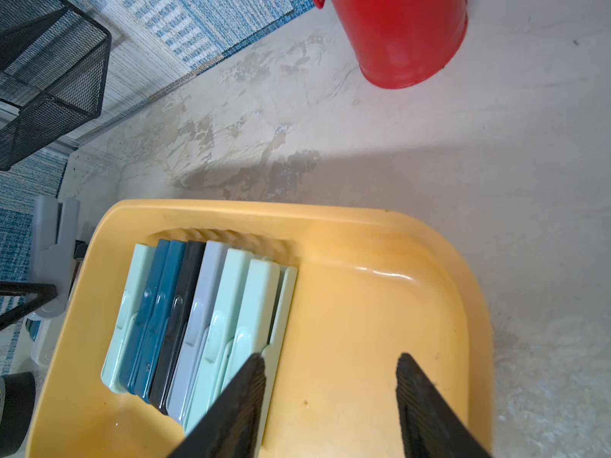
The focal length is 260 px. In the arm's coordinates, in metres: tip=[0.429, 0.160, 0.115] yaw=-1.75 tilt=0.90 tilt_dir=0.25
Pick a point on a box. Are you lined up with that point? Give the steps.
Box: pixel (364, 317)
Going straight down, the gripper lands at: (395, 350)
Offset right in the image ~ -0.021 m
Offset up in the image ~ 0.021 m
Image right, in the arm's axes = (cos(yaw), sin(yaw)) = (cos(-1.75), sin(-1.75)) = (-0.178, -0.984)
Image up, in the arm's axes = (-sin(yaw), cos(yaw)) = (0.984, -0.178)
Move = offset right * image right + offset up * image up = -0.021 * (-0.178, -0.984) + 0.021 * (0.984, -0.178) = (0.024, 0.017) m
New position = tip + move = (0.429, 0.160) + (0.024, 0.017) = (0.453, 0.177) m
Length of the move = sqrt(0.024**2 + 0.017**2) = 0.029 m
Lined up (within 0.02 m)? 0.029 >= 0.02, so no
